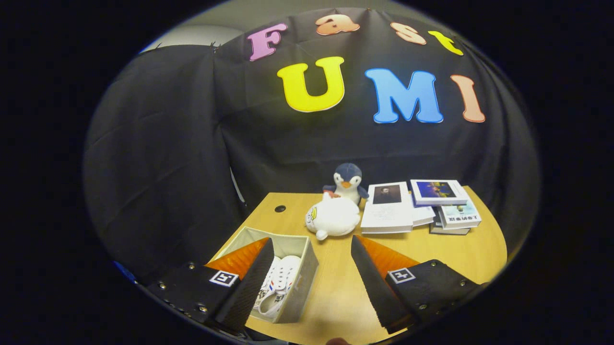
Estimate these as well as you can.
Give me the difference in range between the white plush toy at pixel (333, 218) and the open grey fabric storage box at pixel (301, 283), the first being farther.
=> Approx. 0.216 m
Compute the depth of the surface at (376, 102) in camera coordinates.
=> Approx. 0.573 m
Work out how far the surface at (269, 210) is from the camera's viewpoint.
=> Approx. 0.750 m
Camera-to-navy penguin plush at pixel (348, 182) range?
=> Approx. 0.543 m
Calculate the distance from the open grey fabric storage box at pixel (301, 283) to the navy penguin plush at pixel (348, 182).
=> Approx. 0.397 m
Depth estimate for the surface at (207, 91), please.
=> Approx. 0.669 m
How far away from the viewer does the surface at (333, 158) sit?
=> Approx. 0.774 m
How far off is the surface at (234, 245) from the white plush toy at pixel (333, 218)?
=> Approx. 0.309 m
